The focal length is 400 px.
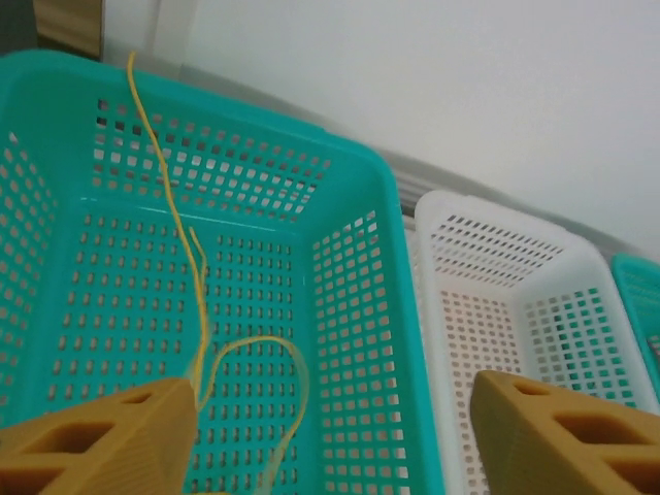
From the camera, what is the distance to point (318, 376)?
12.74 inches

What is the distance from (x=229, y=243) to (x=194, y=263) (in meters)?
0.040

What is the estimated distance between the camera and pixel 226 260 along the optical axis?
1.098 ft

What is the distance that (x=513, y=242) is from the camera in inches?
16.15

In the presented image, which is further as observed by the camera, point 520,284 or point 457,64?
point 520,284

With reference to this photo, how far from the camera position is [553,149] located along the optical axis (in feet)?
1.466

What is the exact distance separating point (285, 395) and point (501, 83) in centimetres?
33.4

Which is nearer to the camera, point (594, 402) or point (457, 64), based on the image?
point (594, 402)

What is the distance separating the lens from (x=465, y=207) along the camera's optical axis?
1.178 feet

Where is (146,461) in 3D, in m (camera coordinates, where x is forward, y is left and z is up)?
(0.072, 0.032, -0.039)

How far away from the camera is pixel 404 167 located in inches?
19.17

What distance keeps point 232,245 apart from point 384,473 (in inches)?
8.13

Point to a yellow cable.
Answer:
(168, 201)

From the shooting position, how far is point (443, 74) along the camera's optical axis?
36.3 cm

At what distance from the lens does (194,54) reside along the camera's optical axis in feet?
1.158

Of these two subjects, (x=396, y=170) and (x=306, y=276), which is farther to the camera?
(x=396, y=170)

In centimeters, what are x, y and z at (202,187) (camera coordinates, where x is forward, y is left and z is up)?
(32.6, 10.0, 4.7)

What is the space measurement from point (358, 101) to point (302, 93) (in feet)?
0.181
